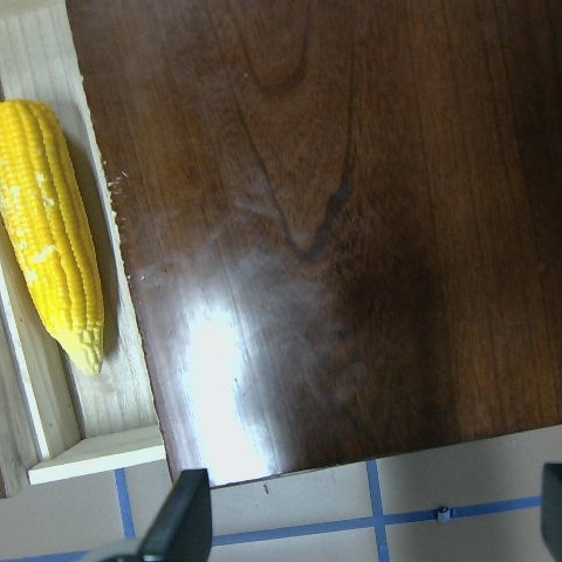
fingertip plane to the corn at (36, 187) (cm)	19.8
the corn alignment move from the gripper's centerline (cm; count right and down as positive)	-20.2, -9.7
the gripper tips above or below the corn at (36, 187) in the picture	below
